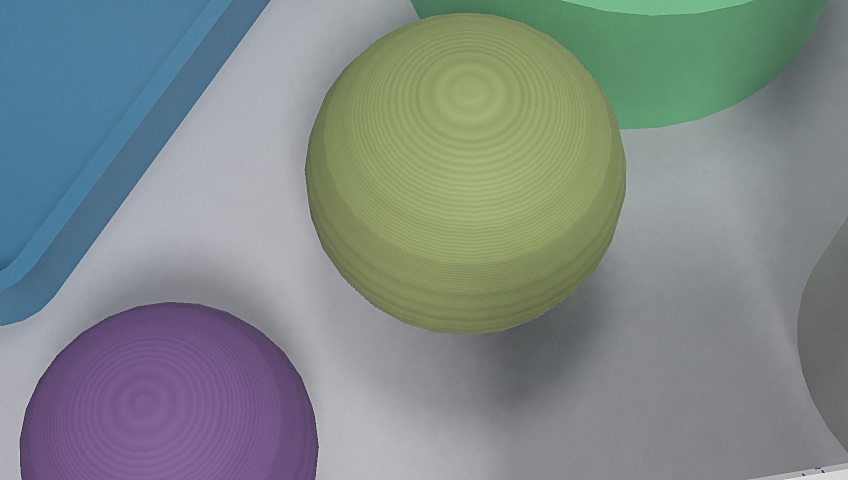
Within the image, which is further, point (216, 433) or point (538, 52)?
point (538, 52)

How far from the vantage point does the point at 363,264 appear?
0.26 m

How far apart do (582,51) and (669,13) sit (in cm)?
2.3

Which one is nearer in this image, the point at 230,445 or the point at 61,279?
the point at 230,445

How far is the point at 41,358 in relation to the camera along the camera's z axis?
293mm

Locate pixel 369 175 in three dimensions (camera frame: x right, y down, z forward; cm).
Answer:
(-1.0, -1.2, 24.7)

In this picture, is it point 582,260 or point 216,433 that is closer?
point 216,433

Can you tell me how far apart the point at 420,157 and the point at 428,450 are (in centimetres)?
7.4

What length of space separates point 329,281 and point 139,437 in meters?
0.08

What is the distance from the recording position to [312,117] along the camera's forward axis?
0.32 metres

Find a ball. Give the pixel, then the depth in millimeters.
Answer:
(465, 173), 241 millimeters

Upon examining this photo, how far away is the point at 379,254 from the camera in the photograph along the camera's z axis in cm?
25.1

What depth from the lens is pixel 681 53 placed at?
0.29 metres

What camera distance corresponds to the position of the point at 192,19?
1.073 ft

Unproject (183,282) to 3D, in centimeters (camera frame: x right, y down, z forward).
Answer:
(-5.5, 1.0, 30.0)

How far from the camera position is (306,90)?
322 millimetres

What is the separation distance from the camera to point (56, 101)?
317mm

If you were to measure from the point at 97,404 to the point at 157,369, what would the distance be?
0.039 ft
